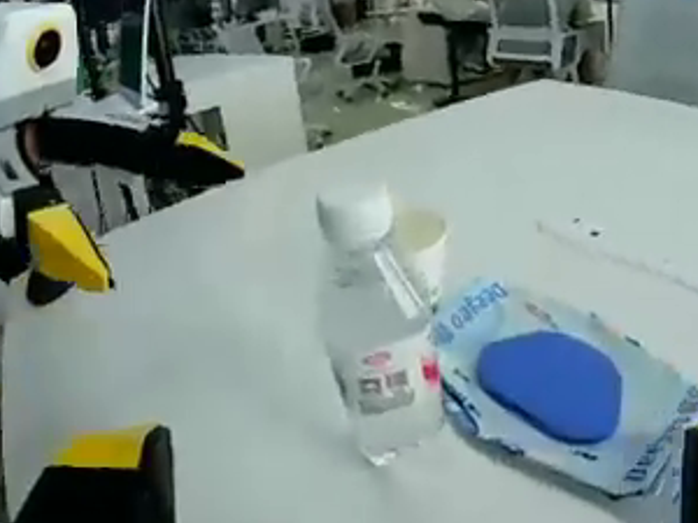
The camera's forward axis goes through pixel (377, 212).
> Estimate the camera-relative 3D coordinates of the paper cup. Units: millimeters. Axes: x forward, y right, z down.
393, 3, 9
> Tell me the coordinates of the bottle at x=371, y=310 in the camera's frame of reference, where the axes are x forward, y right, z down, in millimeters.
220, -19, 42
